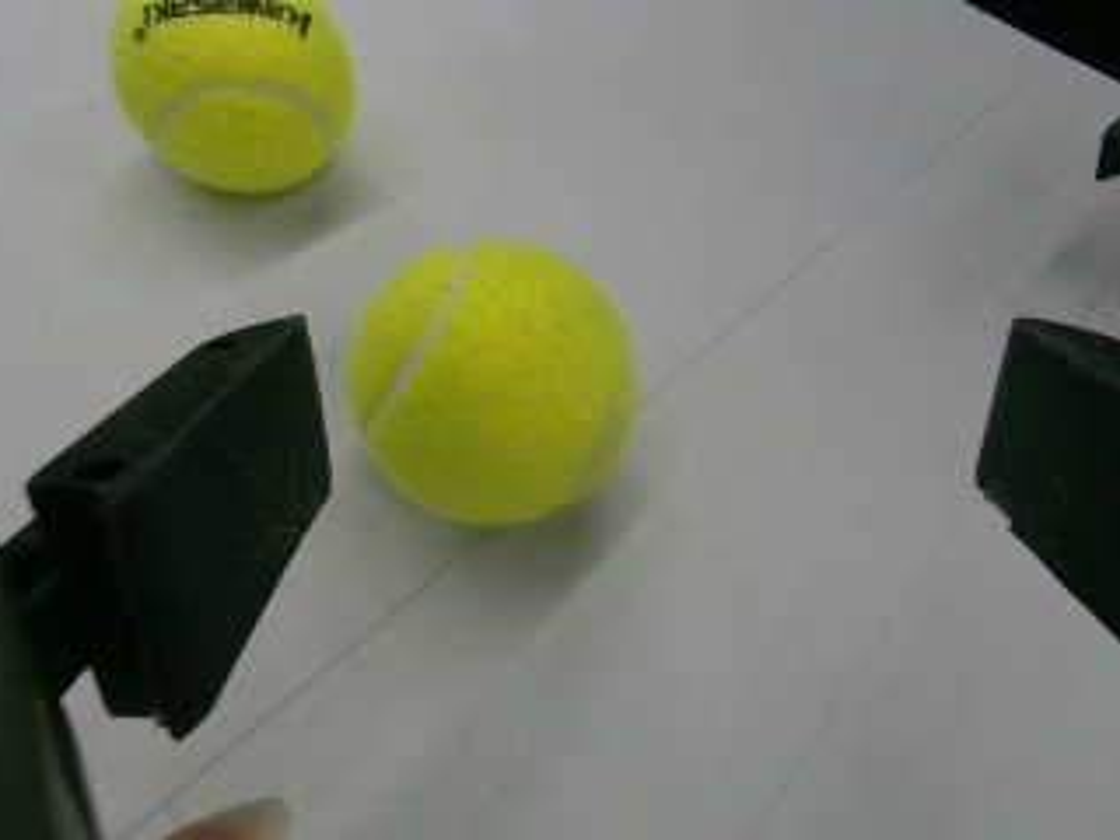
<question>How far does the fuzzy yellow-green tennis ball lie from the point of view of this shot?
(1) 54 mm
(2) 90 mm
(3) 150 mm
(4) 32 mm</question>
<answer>3</answer>
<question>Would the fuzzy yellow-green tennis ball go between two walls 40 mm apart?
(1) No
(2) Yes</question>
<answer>1</answer>
